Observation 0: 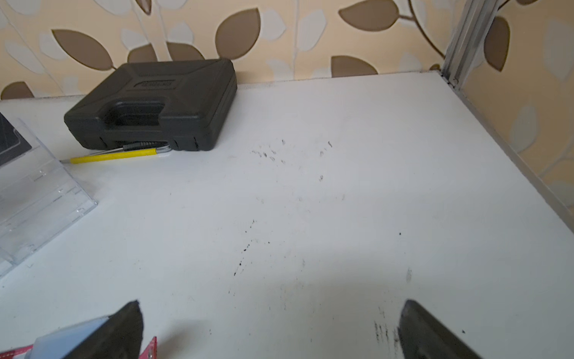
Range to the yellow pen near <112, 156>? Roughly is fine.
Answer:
386 millimeters
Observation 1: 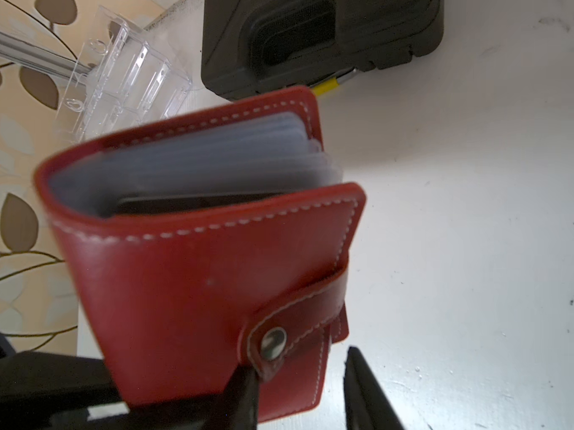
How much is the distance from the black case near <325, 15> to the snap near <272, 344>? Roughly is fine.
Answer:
240 millimeters
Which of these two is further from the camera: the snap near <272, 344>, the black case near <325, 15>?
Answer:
The black case
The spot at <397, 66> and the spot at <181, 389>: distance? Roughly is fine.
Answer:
265 millimeters
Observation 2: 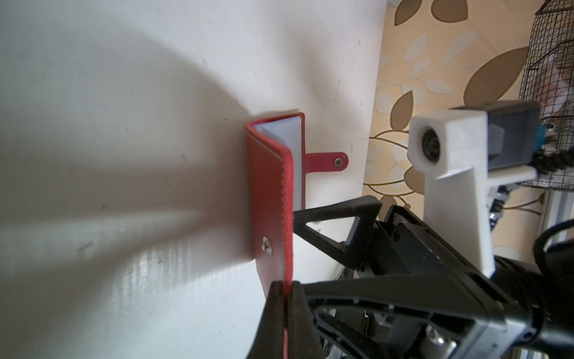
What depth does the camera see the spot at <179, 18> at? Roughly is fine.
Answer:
86 millimeters
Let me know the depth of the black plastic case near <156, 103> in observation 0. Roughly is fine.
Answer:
378 millimeters
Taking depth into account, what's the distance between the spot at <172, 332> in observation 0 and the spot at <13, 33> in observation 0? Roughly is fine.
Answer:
653 millimeters
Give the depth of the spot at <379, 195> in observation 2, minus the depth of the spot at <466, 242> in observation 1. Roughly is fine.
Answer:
433 millimeters
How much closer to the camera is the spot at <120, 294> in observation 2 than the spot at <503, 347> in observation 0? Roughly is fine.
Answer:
135 millimeters
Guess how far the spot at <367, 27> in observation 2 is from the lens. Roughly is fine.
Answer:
401 millimeters
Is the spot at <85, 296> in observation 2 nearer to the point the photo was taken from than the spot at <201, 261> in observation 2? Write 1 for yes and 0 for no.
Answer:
1
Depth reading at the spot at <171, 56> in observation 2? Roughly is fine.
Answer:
85 millimeters
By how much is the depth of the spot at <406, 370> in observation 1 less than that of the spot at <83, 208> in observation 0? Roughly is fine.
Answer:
95 millimeters
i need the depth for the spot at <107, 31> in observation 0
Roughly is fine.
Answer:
475 millimeters
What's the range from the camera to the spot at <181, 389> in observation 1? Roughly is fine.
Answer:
91 millimeters
